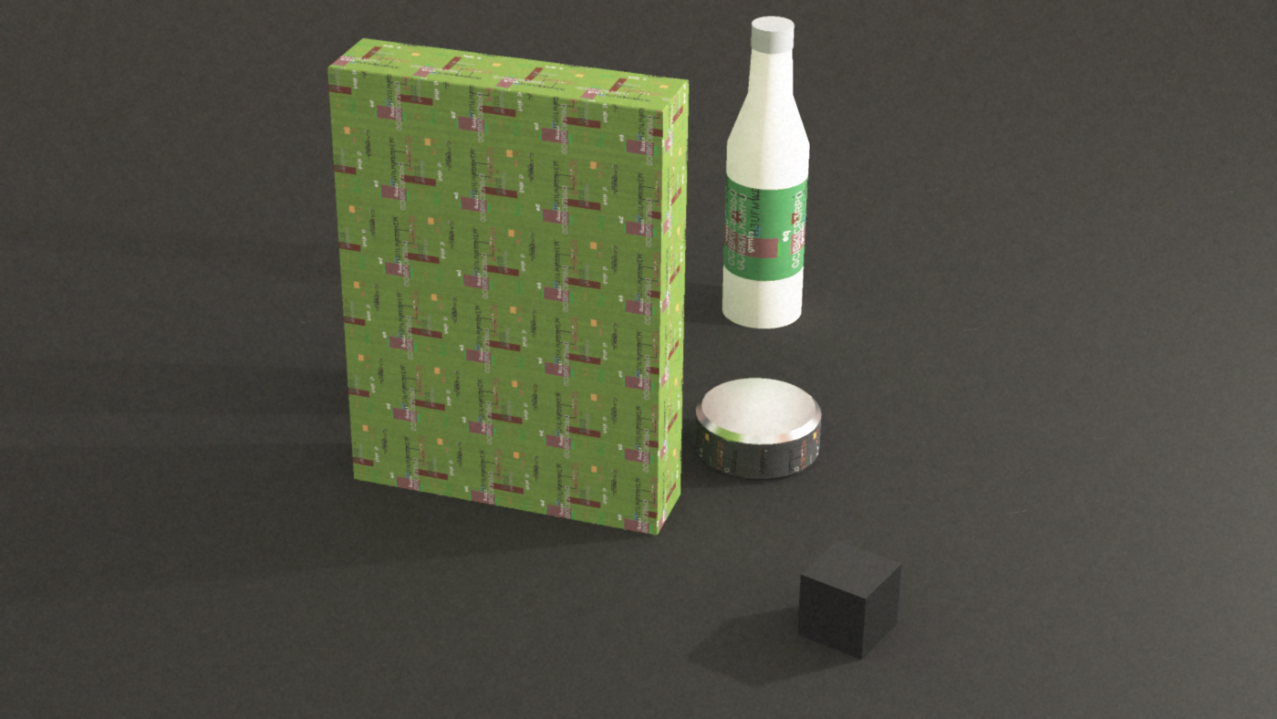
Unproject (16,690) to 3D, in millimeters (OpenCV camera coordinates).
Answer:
(-359, 191, 1280)

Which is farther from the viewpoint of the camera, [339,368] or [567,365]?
[339,368]

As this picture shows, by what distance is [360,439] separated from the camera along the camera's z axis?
1.463 meters

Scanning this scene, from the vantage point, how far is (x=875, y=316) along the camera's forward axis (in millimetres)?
1689

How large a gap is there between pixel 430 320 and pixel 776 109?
34.1cm

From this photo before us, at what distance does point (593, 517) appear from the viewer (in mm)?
1433

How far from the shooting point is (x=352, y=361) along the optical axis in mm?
1435

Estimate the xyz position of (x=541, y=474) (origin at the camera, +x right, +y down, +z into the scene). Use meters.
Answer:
(-0.063, 0.074, 1.430)

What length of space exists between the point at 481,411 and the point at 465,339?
2.04 inches

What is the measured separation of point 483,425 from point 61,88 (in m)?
0.836

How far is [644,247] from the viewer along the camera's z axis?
132.7cm

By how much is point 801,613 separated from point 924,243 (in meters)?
0.552

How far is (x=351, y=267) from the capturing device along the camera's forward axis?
55.14 inches

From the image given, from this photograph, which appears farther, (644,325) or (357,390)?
(357,390)

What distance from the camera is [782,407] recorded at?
59.02 inches

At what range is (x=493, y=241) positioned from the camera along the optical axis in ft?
4.456
